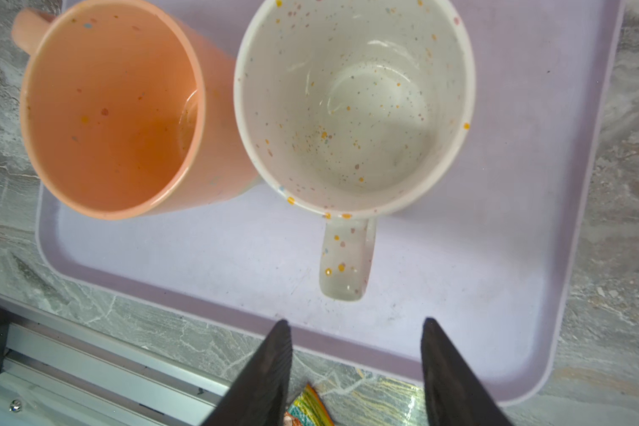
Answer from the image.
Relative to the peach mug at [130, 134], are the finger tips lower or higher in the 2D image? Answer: lower
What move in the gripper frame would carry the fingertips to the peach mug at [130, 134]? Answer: left 135 mm; up 32 mm; forward 99 mm
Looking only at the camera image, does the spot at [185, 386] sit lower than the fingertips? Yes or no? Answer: yes
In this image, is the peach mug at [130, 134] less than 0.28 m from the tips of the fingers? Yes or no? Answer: yes
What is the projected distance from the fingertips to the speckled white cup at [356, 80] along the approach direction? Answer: roughly 135 mm
